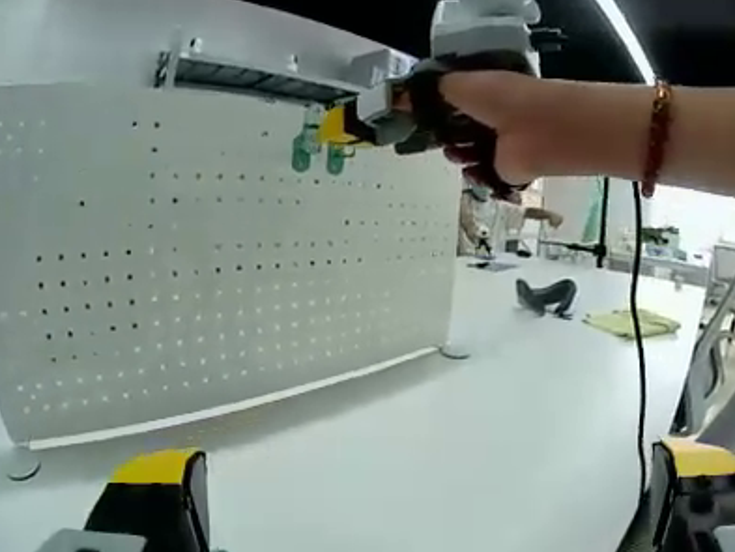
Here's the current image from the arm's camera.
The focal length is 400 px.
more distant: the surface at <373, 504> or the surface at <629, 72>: The surface at <629, 72>
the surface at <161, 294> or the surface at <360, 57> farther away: The surface at <360, 57>
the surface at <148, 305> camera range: 37.8 cm
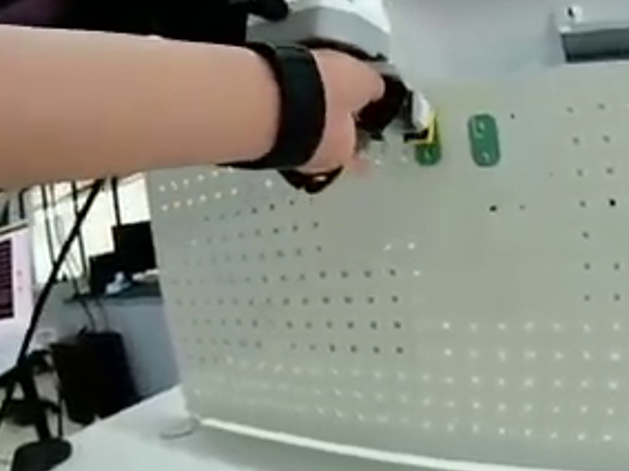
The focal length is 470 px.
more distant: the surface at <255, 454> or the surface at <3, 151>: The surface at <255, 454>
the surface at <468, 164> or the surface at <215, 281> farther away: The surface at <215, 281>
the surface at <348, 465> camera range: 45.7 cm
